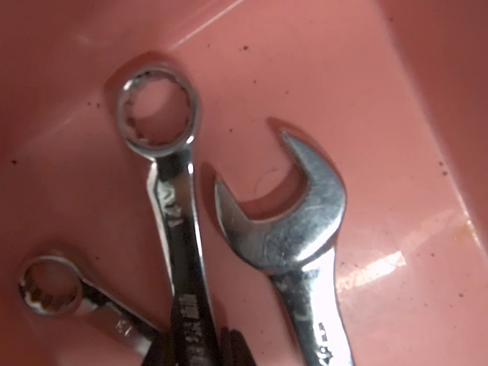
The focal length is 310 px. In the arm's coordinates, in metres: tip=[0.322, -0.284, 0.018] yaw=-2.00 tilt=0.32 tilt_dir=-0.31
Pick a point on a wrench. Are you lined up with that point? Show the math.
Wrench: pixel (172, 186)
Going straight down, the gripper lands at: (200, 345)
Gap right in the picture: about -0.007 m
Gap up in the picture: about 0.047 m
Picture right, in the arm's axes = (cos(yaw), sin(yaw)) = (cos(-2.00), sin(-2.00)) = (-0.416, -0.909)
Picture up, in the arm's axes = (-sin(yaw), cos(yaw)) = (0.909, -0.416)
Move = gap right * picture right + gap up * picture up = -0.007 * (-0.416, -0.909) + 0.047 * (0.909, -0.416) = (0.046, -0.013) m
Goal = tip + move = (0.322, -0.284) + (0.046, -0.013) = (0.368, -0.297) m
Length of the move = sqrt(0.046^2 + (-0.013)^2) = 0.048 m
Lined up (within 0.02 m)? 0.048 >= 0.02, so no
